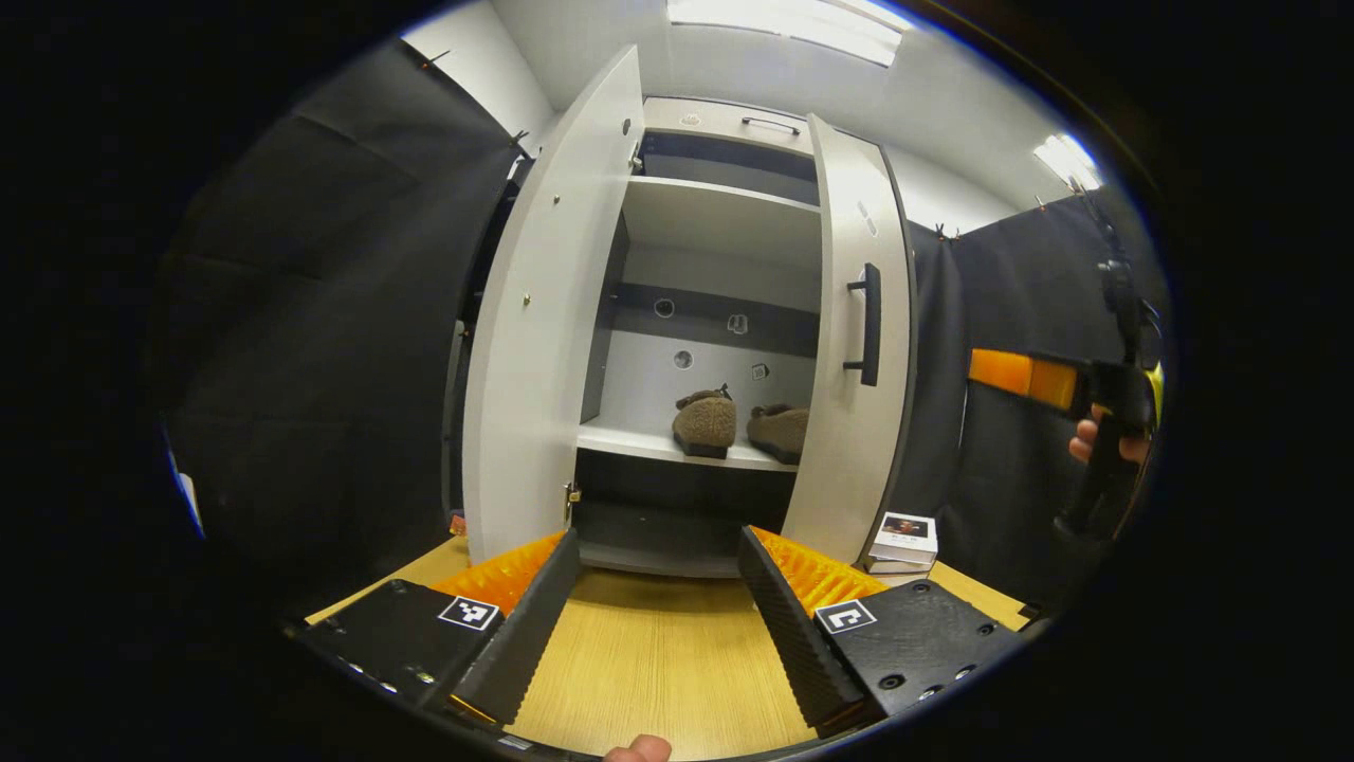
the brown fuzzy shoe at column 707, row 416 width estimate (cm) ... 7.7
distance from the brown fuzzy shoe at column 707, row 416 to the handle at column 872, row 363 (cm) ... 20.0
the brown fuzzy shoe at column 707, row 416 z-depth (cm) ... 39.7
